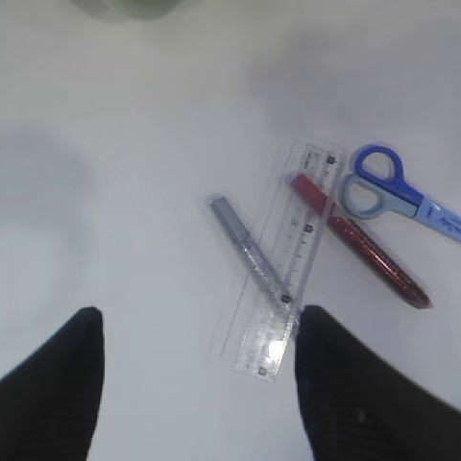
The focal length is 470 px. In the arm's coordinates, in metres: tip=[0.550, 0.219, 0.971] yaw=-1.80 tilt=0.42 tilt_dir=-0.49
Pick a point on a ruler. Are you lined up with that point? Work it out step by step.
Ruler: at (281, 260)
Spot straight below the gripper: (162, 271)
Error right in the picture ≈ 0.082 m
Error up in the picture ≈ 0.008 m
Picture right, in the arm's axes = (cos(yaw), sin(yaw)) = (cos(-1.80), sin(-1.80)) = (-0.227, -0.974)
Picture up, in the arm's axes = (-sin(yaw), cos(yaw)) = (0.974, -0.227)
Move = error right * picture right + error up * picture up = 0.082 * (-0.227, -0.974) + 0.008 * (0.974, -0.227) = (-0.011, -0.082) m
New position = tip + move = (0.550, 0.219) + (-0.011, -0.082) = (0.539, 0.137) m
Distance to move = sqrt((-0.011)^2 + (-0.082)^2) = 0.083 m
Lined up (within 0.02 m)? 0.083 >= 0.02, so no
